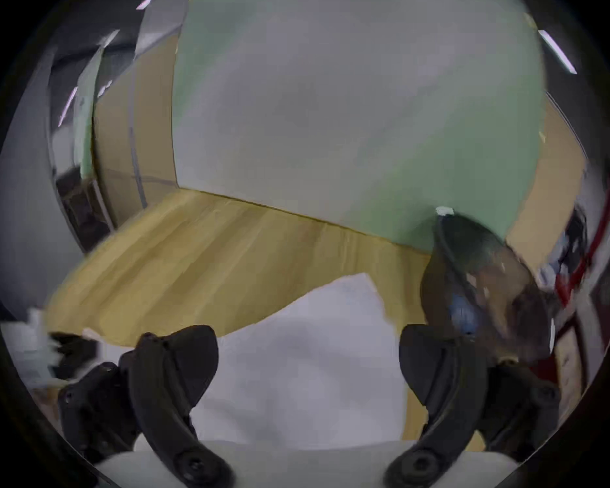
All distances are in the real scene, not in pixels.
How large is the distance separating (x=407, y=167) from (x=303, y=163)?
249 millimetres

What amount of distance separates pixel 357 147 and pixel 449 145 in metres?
0.220

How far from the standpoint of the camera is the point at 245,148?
443 millimetres

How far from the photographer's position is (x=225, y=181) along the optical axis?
522 millimetres

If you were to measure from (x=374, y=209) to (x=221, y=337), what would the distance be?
0.426 metres

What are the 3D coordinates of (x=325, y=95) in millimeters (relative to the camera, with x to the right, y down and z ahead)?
(44, -326, 320)

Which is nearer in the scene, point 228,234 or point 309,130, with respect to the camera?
point 309,130

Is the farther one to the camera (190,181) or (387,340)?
(190,181)

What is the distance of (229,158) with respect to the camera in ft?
1.548

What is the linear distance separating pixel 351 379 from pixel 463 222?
16.70 inches

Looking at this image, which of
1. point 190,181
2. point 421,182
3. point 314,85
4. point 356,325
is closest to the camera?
point 356,325

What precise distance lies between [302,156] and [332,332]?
1.261ft

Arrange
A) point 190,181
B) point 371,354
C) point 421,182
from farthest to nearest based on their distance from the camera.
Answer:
point 190,181 → point 421,182 → point 371,354

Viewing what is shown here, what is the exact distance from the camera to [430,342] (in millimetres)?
68

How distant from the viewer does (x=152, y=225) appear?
16.08 inches

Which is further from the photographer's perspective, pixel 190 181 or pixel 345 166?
pixel 190 181

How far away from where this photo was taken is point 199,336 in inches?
3.12

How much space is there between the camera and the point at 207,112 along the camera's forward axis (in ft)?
1.307

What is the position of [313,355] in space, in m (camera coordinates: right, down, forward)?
(0.012, 0.158, 0.233)

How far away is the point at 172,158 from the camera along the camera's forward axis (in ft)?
1.721

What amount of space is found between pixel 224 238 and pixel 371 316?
0.353 meters

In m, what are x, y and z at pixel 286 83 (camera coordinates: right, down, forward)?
(-0.045, -0.369, 0.321)

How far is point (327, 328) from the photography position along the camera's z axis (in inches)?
10.60
